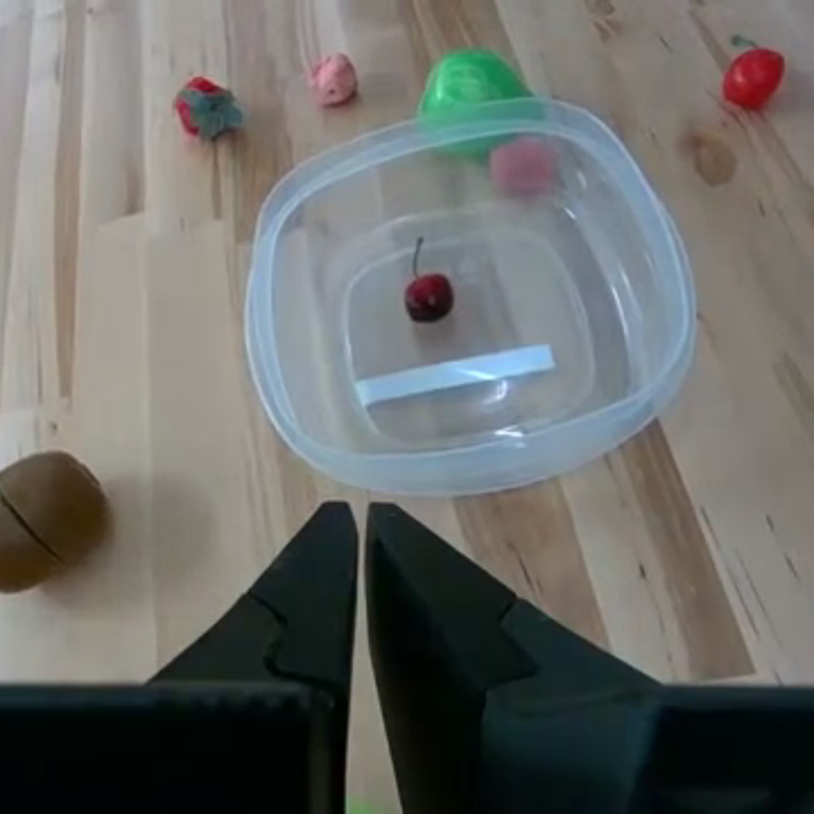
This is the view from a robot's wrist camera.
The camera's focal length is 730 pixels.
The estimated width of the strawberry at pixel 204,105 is 3.3 cm.
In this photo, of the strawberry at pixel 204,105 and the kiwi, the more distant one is the strawberry.
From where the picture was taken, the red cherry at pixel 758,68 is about 34.2 cm away.
